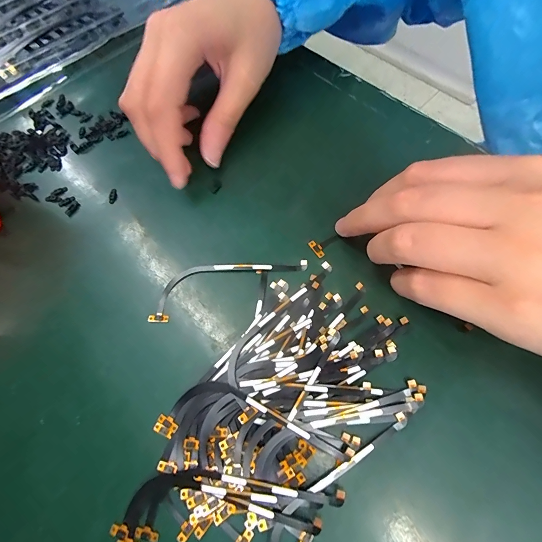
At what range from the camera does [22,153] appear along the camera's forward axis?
0.732 ft

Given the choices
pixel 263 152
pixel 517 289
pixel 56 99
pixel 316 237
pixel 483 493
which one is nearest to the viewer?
pixel 517 289

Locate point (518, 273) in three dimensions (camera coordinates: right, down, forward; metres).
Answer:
(0.084, 0.001, 0.111)

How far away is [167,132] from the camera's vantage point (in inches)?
6.82

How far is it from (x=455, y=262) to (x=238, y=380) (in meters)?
0.105

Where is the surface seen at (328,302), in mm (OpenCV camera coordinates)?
(30, 16, 168)

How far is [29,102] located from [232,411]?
10.77 inches

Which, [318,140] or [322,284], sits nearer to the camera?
[322,284]

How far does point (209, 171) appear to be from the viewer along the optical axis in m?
0.203

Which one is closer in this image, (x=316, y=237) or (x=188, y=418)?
(x=188, y=418)

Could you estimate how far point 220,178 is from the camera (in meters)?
0.203

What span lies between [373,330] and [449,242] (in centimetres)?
5.8

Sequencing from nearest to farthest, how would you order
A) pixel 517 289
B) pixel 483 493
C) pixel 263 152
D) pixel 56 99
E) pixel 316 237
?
pixel 517 289
pixel 483 493
pixel 316 237
pixel 263 152
pixel 56 99

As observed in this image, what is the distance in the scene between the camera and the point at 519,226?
0.365ft

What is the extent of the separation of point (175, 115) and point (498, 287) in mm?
168

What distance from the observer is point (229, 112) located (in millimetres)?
194

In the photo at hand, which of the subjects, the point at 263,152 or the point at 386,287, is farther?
the point at 263,152

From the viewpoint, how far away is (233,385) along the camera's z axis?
15.3 centimetres

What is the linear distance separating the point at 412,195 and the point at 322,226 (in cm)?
6.1

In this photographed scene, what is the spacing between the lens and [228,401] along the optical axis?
150mm

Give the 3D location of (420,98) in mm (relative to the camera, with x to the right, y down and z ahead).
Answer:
(527, -609, 1148)

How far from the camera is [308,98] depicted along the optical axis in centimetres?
23.1

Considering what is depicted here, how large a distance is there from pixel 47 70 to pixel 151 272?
0.192 m
